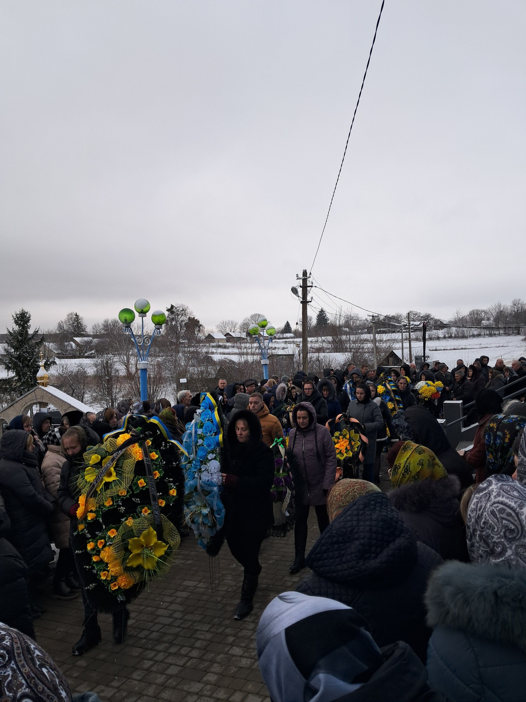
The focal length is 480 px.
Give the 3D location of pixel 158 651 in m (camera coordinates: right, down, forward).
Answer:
(-0.84, 2.41, 3.84)

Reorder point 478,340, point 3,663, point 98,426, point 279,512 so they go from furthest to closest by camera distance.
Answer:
point 478,340 → point 98,426 → point 279,512 → point 3,663

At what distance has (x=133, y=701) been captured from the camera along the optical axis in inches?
128

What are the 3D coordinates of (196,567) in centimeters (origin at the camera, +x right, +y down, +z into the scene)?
(-78, 252, 559)

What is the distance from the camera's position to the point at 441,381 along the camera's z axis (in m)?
13.4

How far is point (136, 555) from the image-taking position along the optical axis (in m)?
3.62

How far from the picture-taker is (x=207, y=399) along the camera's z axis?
458 centimetres

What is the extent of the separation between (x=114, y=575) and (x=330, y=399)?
6209 mm

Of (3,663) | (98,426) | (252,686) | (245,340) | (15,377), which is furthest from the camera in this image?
(245,340)

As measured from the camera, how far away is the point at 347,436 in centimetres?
622

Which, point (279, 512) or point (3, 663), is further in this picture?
point (279, 512)

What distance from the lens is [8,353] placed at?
36.0m

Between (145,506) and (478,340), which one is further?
(478,340)

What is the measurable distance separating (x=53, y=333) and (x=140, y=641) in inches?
2761

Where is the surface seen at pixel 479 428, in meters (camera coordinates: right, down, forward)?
(2.11, 0.75, 4.64)

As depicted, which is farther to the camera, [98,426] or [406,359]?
[406,359]

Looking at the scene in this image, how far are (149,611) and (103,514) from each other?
4.99 feet

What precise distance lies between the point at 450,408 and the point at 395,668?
33.3 ft

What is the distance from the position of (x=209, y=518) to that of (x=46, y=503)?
1.62m

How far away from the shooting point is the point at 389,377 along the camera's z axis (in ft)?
32.9

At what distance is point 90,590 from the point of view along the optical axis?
3703mm

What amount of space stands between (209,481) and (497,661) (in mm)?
3030

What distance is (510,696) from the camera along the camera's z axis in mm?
1374
